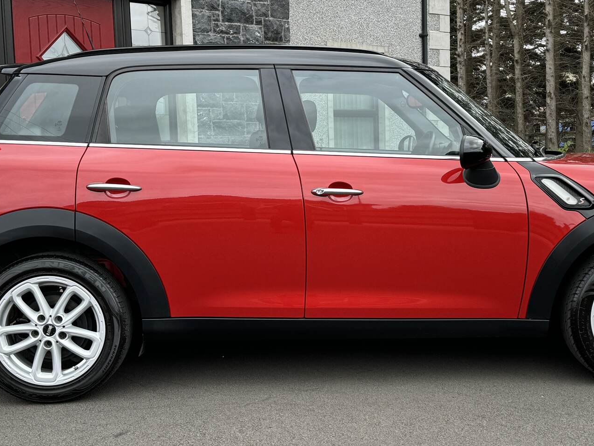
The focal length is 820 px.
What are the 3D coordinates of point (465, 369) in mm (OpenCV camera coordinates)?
(956, 830, 4648)

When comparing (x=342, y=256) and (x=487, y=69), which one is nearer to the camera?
(x=342, y=256)

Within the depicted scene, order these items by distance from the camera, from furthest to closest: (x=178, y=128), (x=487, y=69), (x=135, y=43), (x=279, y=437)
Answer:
1. (x=487, y=69)
2. (x=135, y=43)
3. (x=178, y=128)
4. (x=279, y=437)

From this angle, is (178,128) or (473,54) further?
(473,54)

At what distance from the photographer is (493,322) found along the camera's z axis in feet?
13.8

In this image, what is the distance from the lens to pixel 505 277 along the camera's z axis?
415 cm

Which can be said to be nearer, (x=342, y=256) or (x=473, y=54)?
(x=342, y=256)

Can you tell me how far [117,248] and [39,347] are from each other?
0.63 meters

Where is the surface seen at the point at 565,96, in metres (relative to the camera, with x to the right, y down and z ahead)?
(12.60, -5.92, 38.17)

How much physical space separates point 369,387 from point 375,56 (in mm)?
1760

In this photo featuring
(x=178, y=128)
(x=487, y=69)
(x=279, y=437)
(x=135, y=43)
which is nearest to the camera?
(x=279, y=437)

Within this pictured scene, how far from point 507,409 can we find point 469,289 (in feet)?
2.04

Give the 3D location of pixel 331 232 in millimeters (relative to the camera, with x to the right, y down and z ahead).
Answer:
(174, 49, 4129)

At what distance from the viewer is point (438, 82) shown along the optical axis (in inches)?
176

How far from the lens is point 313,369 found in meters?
4.74

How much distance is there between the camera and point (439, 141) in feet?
14.0

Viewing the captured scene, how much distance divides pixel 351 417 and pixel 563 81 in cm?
3861

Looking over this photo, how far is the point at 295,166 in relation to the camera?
4181mm

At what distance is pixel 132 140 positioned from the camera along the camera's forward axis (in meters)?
4.29

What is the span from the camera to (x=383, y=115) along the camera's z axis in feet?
14.3

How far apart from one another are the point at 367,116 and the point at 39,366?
209cm

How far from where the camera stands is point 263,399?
13.8 ft

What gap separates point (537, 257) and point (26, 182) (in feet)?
8.53
